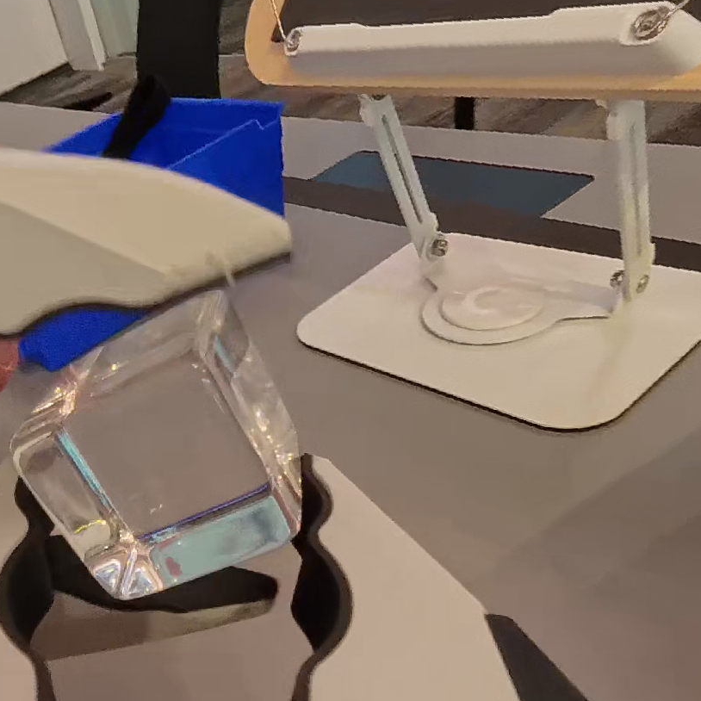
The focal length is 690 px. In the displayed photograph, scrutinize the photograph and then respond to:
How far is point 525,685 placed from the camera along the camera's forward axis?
8.1 cm

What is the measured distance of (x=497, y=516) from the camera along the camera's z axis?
1.185 ft

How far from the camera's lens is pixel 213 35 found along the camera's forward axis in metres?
1.308

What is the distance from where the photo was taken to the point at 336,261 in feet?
2.047

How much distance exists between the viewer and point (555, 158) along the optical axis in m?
0.711

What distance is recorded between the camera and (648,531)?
34.6 centimetres

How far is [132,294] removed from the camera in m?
0.099
